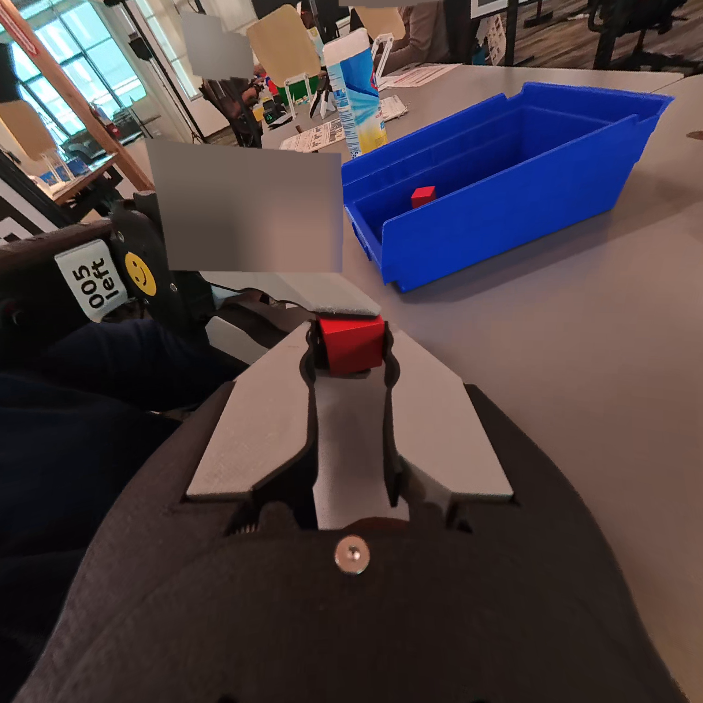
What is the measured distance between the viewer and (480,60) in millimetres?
2892

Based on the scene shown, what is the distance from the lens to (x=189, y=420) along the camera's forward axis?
80mm

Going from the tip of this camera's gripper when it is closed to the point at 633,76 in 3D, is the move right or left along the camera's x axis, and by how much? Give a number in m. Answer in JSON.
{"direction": "right", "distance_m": 0.524}

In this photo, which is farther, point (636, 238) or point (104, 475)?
point (636, 238)

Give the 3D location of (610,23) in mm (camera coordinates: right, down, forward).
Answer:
(1667, -2112, 1900)

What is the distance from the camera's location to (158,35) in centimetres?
465.3

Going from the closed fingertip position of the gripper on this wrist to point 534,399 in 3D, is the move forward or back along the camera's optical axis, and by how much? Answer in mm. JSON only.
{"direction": "forward", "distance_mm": 84}

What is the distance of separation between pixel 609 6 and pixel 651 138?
2723 millimetres

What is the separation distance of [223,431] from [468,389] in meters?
0.07

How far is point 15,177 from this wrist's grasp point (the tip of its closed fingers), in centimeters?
76.5

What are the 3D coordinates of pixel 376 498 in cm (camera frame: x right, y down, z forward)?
(1.9, 11.3, 22.7)

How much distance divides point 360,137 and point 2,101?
78.98 inches

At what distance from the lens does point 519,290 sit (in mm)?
313

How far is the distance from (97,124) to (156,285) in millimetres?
5075

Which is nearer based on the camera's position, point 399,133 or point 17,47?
point 399,133

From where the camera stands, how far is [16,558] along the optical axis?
17.9 cm

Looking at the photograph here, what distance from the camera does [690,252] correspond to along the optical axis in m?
0.28

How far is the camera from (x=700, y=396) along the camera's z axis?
0.20 m

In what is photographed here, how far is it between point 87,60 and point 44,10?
534mm

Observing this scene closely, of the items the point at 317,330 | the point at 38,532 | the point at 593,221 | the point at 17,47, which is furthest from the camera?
the point at 17,47

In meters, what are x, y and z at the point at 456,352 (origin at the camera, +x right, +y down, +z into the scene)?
(0.102, 0.001, 0.288)

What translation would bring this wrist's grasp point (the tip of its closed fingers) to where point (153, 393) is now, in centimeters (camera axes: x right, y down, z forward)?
(-23.4, 6.4, 19.7)

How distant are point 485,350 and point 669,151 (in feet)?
1.30

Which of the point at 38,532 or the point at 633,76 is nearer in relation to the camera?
the point at 38,532

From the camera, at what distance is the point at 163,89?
15.854ft

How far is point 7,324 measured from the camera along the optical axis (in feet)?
0.41

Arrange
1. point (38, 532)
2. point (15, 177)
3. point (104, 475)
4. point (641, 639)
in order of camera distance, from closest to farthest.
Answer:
point (641, 639) → point (38, 532) → point (104, 475) → point (15, 177)
